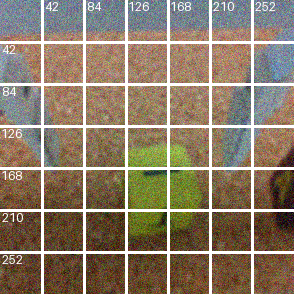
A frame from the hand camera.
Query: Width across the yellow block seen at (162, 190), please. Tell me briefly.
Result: Something like 3.7 centimeters.
